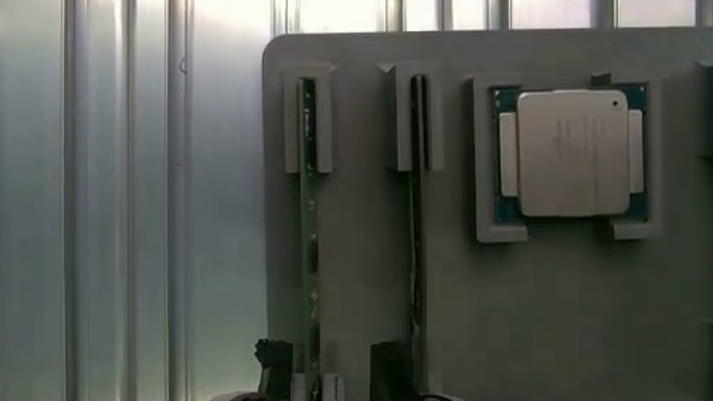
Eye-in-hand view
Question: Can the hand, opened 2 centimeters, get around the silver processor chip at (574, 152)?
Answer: no

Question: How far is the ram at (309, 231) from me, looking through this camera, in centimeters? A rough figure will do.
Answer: 19 centimeters

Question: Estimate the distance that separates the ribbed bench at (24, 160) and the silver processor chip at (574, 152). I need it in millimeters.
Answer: 198 millimeters

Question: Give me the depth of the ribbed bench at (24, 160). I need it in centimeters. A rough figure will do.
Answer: 21 centimeters

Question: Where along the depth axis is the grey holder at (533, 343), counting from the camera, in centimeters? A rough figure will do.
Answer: 20 centimeters

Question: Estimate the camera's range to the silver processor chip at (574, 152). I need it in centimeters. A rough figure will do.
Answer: 19 centimeters

